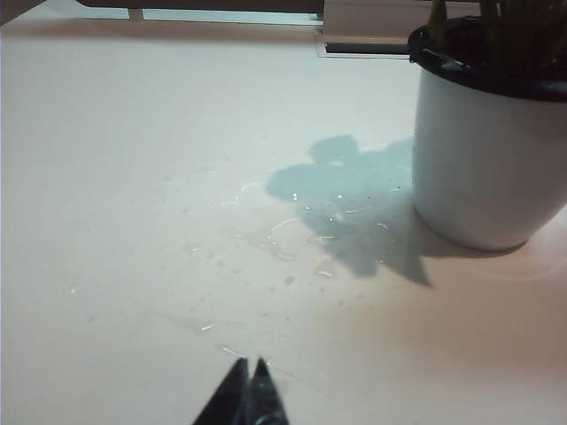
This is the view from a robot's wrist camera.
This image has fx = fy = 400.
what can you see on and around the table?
a potted plant with a black rim, some water drops and puddles on a white surface, and a dark gripper tip at the bottom.
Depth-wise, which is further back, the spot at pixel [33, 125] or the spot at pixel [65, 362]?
the spot at pixel [33, 125]
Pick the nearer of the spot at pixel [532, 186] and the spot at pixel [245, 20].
the spot at pixel [532, 186]
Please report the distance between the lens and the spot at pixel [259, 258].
approx. 28.2 cm
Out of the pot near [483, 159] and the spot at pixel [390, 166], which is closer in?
the pot near [483, 159]
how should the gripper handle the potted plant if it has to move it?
keep it upright, grip gently
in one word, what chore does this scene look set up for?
wiping
